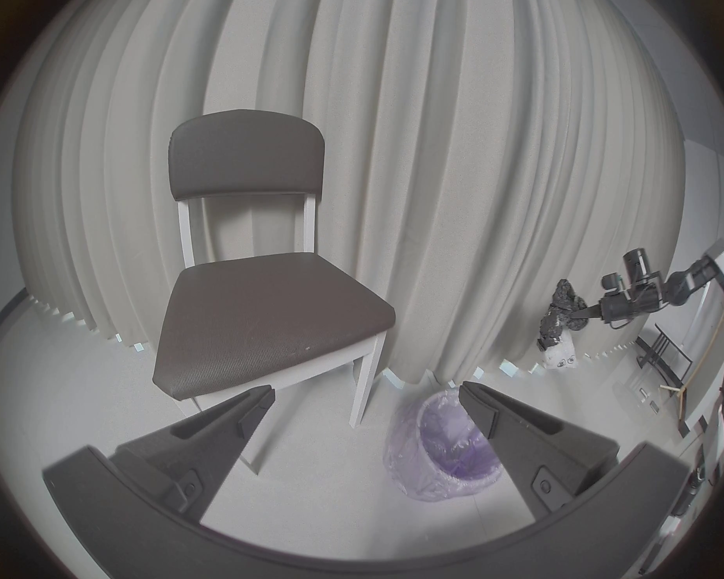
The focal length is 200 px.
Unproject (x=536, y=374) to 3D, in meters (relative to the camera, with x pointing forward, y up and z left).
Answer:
(0.839, -0.462, -0.947)

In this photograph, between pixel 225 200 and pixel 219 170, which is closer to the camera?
pixel 219 170

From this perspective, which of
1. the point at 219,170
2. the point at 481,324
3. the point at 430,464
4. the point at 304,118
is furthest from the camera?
the point at 481,324

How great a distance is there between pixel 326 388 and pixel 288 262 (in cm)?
46.5

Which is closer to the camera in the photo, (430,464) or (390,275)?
(430,464)

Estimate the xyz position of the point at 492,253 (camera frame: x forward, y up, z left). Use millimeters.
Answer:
(509, 101, -370)

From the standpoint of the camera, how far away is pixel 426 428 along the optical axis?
394 mm

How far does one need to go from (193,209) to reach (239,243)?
6.42 inches

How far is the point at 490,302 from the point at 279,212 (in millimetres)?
678

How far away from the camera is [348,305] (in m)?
0.356

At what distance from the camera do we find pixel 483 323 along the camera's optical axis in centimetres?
58.3

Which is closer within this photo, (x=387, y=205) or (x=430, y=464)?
(x=430, y=464)

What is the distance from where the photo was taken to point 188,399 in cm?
18.6

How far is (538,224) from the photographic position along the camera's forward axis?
1.428 ft

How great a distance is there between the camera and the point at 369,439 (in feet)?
1.751

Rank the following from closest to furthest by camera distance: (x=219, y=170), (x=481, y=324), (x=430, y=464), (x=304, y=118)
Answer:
1. (x=430, y=464)
2. (x=219, y=170)
3. (x=304, y=118)
4. (x=481, y=324)

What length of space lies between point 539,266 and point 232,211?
3.247 ft

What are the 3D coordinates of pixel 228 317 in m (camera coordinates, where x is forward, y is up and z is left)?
(0.280, -0.043, 0.208)

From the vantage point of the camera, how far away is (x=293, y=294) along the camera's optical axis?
0.363 metres

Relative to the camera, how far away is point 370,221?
49.4cm

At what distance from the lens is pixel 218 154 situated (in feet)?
1.107

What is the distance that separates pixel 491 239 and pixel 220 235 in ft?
2.559

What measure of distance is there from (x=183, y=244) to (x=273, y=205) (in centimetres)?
26.1
